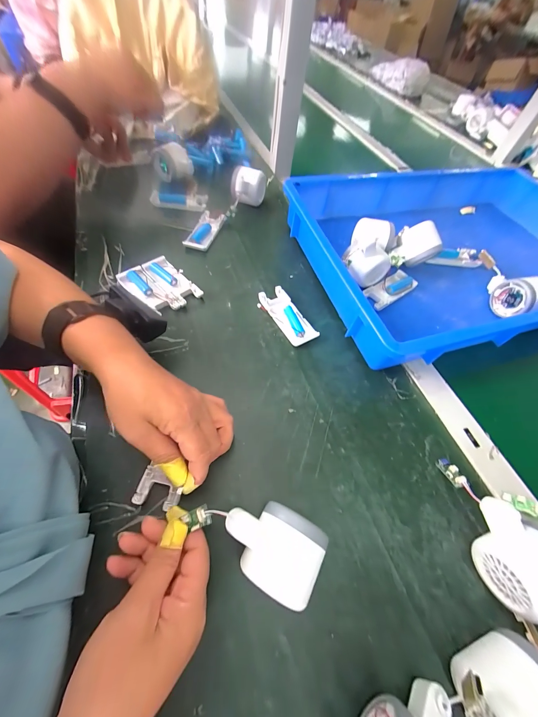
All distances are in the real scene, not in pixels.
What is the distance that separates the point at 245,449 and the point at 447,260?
0.486 m

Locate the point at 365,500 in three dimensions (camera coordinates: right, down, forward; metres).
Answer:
(0.100, 0.147, 0.271)

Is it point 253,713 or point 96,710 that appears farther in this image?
point 253,713

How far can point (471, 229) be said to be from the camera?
0.537 meters

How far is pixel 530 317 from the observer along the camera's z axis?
31.9 cm

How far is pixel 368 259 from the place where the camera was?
382 millimetres

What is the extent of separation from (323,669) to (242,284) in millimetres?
422

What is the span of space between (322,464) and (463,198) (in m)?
0.665

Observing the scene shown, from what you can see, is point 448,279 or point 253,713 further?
point 448,279

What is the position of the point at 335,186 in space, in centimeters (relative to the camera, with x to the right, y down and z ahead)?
(11.8, -30.5, 46.5)

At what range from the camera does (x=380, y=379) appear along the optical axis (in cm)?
34.8

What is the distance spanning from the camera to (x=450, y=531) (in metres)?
0.262

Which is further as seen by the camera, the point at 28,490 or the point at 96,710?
the point at 28,490

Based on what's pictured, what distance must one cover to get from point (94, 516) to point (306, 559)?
19.5 centimetres

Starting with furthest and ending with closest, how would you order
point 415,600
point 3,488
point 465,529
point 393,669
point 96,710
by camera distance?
point 465,529, point 415,600, point 393,669, point 3,488, point 96,710

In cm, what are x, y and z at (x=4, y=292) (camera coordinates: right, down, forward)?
(-24.6, -6.1, 24.3)

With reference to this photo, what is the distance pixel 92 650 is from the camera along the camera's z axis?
15.4 cm

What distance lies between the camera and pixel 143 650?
6.07 inches

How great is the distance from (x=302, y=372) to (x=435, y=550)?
0.223 meters

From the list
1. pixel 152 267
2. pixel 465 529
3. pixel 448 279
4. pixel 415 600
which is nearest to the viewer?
pixel 415 600

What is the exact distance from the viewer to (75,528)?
0.680 ft

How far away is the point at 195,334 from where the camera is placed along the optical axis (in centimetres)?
35.9

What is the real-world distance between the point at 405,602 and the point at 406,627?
16 millimetres
